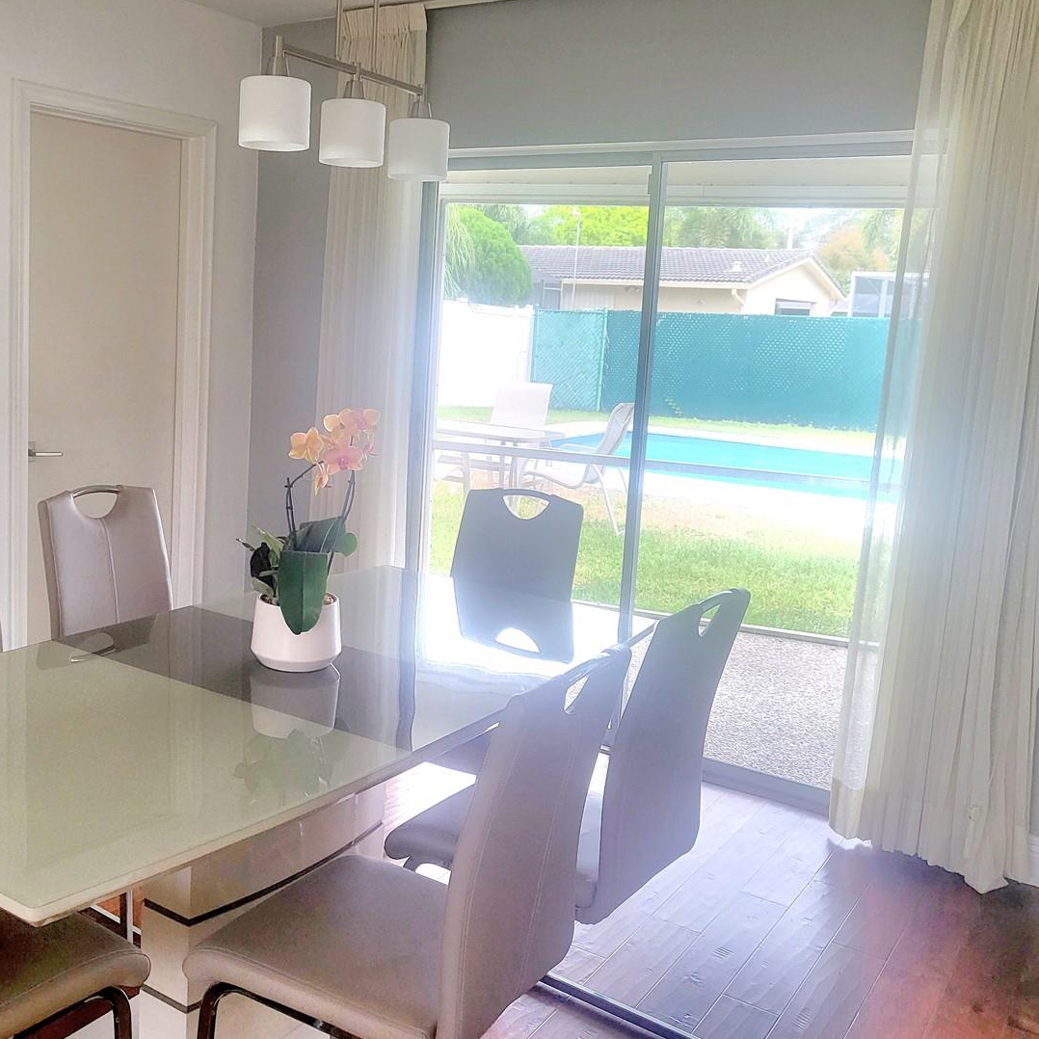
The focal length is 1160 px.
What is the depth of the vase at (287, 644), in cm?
232.2
